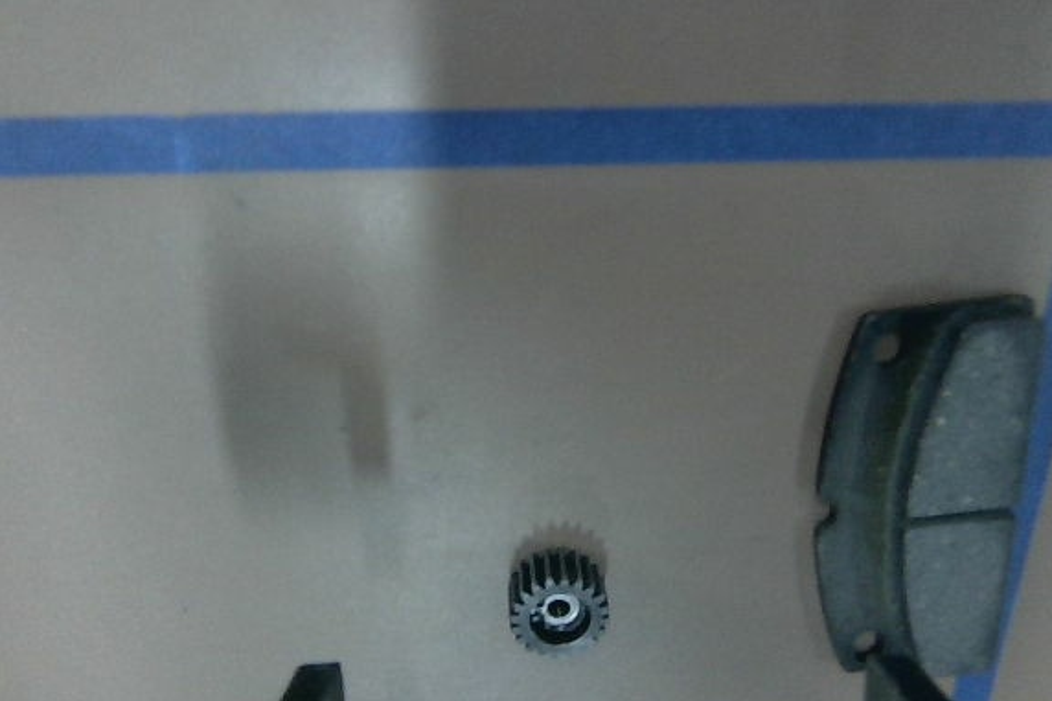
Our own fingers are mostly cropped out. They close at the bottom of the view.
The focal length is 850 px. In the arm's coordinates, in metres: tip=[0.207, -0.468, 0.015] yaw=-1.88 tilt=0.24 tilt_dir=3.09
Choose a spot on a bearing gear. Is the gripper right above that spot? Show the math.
Bearing gear: pixel (558, 606)
Where the gripper would land: (583, 601)
Error right in the picture ≈ -0.005 m
Error up in the picture ≈ -0.004 m
Picture right, in the arm's axes = (cos(yaw), sin(yaw)) = (cos(-1.88), sin(-1.88)) = (-0.304, -0.953)
Picture up, in the arm's axes = (-sin(yaw), cos(yaw)) = (0.953, -0.304)
Move = error right · picture right + error up · picture up = -0.005 · (-0.304, -0.953) + (-0.004) · (0.953, -0.304) = (-0.002, 0.006) m
New position = tip + move = (0.207, -0.468) + (-0.002, 0.006) = (0.205, -0.462) m
Distance to move = √((-0.002)² + 0.006²) = 0.006 m
Lined up (within 0.02 m)? 0.006 < 0.02, so yes
